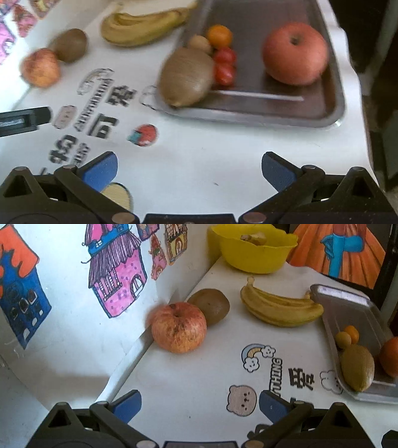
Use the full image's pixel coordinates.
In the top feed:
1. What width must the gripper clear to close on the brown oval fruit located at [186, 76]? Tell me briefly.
Around 5.3 centimetres across.
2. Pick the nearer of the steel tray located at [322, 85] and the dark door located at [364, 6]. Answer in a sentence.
Pretty sure it's the steel tray.
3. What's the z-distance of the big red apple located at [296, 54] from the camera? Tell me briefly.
Around 19.5 centimetres.
